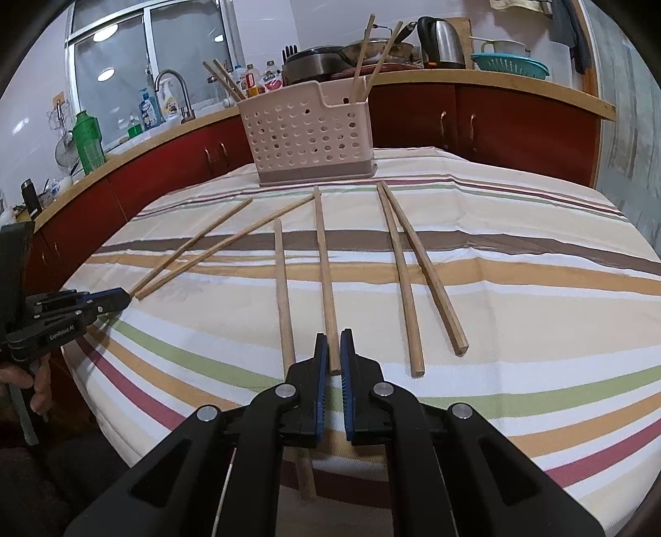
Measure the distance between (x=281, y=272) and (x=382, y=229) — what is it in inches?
3.68

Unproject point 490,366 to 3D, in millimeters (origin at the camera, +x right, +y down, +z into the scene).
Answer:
(80, 44, 104)

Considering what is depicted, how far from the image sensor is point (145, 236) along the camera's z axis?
33.9 centimetres

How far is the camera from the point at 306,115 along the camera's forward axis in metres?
0.280

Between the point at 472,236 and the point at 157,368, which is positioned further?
the point at 472,236

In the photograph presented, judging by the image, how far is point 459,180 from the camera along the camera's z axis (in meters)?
0.278

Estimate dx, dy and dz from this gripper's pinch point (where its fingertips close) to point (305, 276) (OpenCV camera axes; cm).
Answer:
(-2.0, -3.8, 5.3)

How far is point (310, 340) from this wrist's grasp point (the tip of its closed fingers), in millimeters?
16

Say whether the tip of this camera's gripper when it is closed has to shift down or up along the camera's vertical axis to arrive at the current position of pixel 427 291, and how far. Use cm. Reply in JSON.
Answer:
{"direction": "up", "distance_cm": 2.9}

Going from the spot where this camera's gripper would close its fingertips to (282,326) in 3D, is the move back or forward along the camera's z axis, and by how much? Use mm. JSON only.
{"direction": "forward", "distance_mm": 19}

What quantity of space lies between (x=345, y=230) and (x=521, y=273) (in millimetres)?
151

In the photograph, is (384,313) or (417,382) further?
(384,313)

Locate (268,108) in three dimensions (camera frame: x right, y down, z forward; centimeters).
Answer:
(-8.7, -23.4, 28.2)

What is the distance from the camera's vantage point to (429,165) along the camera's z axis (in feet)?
1.078

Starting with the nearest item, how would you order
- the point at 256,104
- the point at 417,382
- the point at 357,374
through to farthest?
the point at 357,374 → the point at 417,382 → the point at 256,104

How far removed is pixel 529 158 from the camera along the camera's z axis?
412mm

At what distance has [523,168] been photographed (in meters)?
0.440

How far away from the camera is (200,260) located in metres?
0.231

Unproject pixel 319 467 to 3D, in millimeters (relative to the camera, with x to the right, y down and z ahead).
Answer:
(-6, 80, 85)

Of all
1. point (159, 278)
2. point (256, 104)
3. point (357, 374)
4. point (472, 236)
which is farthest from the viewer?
point (256, 104)

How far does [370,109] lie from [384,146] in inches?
5.17

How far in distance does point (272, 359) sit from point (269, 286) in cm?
6.2

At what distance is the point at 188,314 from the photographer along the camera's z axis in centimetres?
17.2

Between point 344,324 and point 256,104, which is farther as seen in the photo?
point 256,104

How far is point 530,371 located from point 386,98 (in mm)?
765

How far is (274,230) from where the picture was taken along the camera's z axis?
0.798 feet

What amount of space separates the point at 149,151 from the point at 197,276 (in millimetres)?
758
